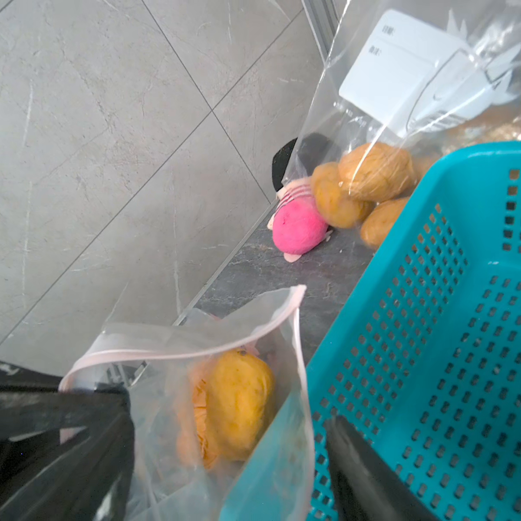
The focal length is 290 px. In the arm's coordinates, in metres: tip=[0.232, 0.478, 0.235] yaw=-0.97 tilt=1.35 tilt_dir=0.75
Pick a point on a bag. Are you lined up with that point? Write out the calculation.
Bag: at (444, 74)
Where the gripper would land, going straight down: below the image
Gap right in the image ≈ 0.164 m
Gap up in the image ≈ 0.226 m
Image right, in the arm's axes = (cos(yaw), sin(yaw)) = (cos(-0.97), sin(-0.97)) = (0.565, -0.825)
Image up, in the arm's axes = (-sin(yaw), cos(yaw)) = (0.825, 0.565)
Move = gap right × image right + gap up × image up = 0.164 × (0.565, -0.825) + 0.226 × (0.825, 0.565) = (0.279, -0.008) m
Target = tip + move = (0.232, 0.478) + (0.279, -0.008) = (0.511, 0.470) m
Length of the move = √(0.279² + (-0.008)²) = 0.279 m
Lined up (within 0.02 m)? 0.279 ≥ 0.02, so no
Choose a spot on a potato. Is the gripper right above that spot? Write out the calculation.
Potato: at (343, 210)
Where the gripper would land, going straight down: below the image
Gap right in the image ≈ 0.058 m
Gap up in the image ≈ 0.246 m
Image right, in the arm's axes = (cos(yaw), sin(yaw)) = (cos(-0.97), sin(-0.97)) = (0.565, -0.825)
Image up, in the arm's axes = (-sin(yaw), cos(yaw)) = (0.825, 0.565)
Move = gap right × image right + gap up × image up = 0.058 × (0.565, -0.825) + 0.246 × (0.825, 0.565) = (0.236, 0.091) m
Target = tip + move = (0.232, 0.478) + (0.236, 0.091) = (0.468, 0.569) m
Length of the move = √(0.236² + 0.091²) = 0.253 m
Lined up (within 0.02 m)? 0.253 ≥ 0.02, so no
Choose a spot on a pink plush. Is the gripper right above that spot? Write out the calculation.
Pink plush: at (299, 226)
Where the gripper would land, going straight down: below the image
Gap right in the image ≈ 0.003 m
Gap up in the image ≈ 0.278 m
Image right, in the arm's axes = (cos(yaw), sin(yaw)) = (cos(-0.97), sin(-0.97)) = (0.565, -0.825)
Image up, in the arm's axes = (-sin(yaw), cos(yaw)) = (0.825, 0.565)
Move = gap right × image right + gap up × image up = 0.003 × (0.565, -0.825) + 0.278 × (0.825, 0.565) = (0.231, 0.155) m
Target = tip + move = (0.232, 0.478) + (0.231, 0.155) = (0.463, 0.633) m
Length of the move = √(0.231² + 0.155²) = 0.278 m
Lined up (within 0.02 m)? 0.278 ≥ 0.02, so no
